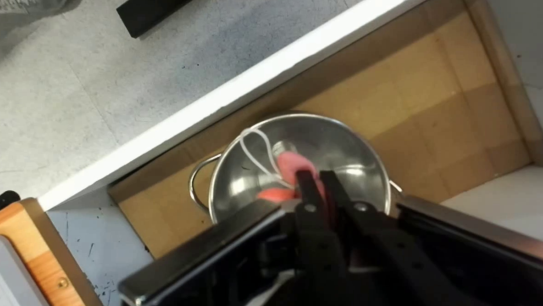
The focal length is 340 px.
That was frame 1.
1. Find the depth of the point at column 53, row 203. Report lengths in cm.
In this image, the depth of the point at column 53, row 203 is roughly 22.5 cm.
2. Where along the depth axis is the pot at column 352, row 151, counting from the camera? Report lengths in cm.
The pot at column 352, row 151 is at a depth of 22.9 cm.
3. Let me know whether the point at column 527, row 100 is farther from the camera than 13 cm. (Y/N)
Y
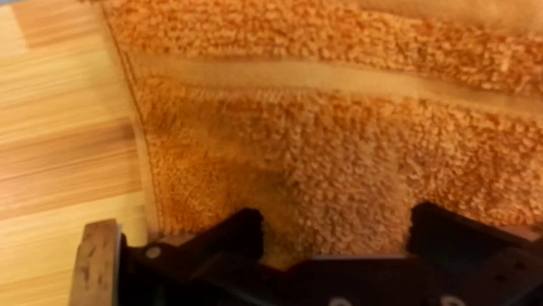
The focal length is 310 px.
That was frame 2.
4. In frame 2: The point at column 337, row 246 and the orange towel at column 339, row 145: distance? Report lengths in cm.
The vector from the point at column 337, row 246 to the orange towel at column 339, row 145 has a length of 4.2 cm.
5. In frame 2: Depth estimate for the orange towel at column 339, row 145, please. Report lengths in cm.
The distance from the camera to the orange towel at column 339, row 145 comes out to 11.1 cm.
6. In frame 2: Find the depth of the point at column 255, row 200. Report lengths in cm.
The depth at the point at column 255, row 200 is 12.1 cm.
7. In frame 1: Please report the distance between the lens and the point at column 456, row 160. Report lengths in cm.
The image puts the point at column 456, row 160 at a depth of 27.2 cm.
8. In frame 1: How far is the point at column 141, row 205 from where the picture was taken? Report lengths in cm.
The point at column 141, row 205 appears at a camera distance of 29.5 cm.
